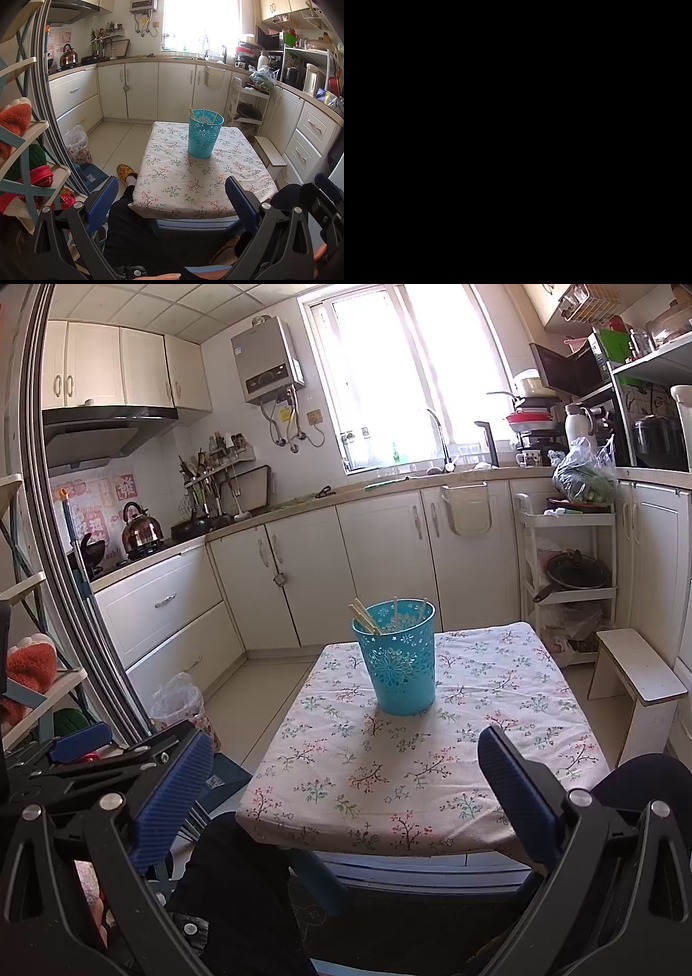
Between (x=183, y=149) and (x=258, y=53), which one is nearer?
(x=183, y=149)

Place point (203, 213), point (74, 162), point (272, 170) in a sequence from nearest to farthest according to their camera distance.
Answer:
point (203, 213), point (272, 170), point (74, 162)

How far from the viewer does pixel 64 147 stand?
0.470 metres

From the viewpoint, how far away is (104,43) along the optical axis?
1.311 m

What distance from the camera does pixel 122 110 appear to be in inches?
57.92

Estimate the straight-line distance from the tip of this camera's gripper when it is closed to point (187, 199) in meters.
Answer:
0.264

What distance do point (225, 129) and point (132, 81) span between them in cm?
106.3

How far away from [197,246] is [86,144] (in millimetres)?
1031

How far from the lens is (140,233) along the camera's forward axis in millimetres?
279

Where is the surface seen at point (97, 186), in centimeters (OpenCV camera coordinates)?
(-54.0, 34.1, 82.6)

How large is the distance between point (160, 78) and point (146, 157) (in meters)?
1.000

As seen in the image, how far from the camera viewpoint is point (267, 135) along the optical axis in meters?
1.027

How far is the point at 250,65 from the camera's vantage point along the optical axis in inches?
44.03

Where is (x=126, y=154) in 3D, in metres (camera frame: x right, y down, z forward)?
(-0.396, 0.133, 1.134)

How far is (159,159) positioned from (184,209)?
22.1 centimetres

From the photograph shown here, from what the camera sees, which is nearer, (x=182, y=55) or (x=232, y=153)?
(x=232, y=153)

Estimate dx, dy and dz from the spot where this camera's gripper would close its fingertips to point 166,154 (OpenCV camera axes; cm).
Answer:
(-1.9, 2.2, 38.6)

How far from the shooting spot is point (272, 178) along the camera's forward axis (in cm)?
78.6

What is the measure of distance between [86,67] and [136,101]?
27.99 inches

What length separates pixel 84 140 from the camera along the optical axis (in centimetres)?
85.5

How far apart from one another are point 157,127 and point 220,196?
457 mm

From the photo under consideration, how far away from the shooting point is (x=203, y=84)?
121.1 cm

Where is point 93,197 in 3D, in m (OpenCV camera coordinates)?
(-0.054, 0.040, 0.075)

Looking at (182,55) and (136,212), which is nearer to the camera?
(136,212)

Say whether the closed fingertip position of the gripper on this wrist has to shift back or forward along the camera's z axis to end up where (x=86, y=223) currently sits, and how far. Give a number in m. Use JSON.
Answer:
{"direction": "back", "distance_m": 0.076}

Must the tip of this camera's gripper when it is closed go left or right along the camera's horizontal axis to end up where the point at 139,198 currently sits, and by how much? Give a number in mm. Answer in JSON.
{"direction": "left", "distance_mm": 91}

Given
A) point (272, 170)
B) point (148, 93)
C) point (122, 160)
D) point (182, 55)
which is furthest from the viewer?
point (182, 55)
